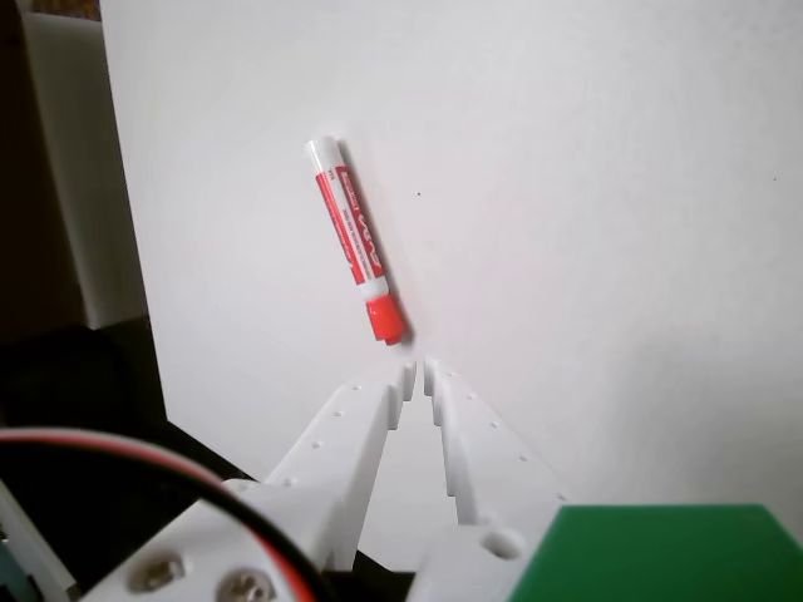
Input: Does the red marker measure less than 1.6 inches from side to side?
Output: yes
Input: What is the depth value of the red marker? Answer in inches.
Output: 9.6 inches
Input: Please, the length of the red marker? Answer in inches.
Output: 4.8 inches
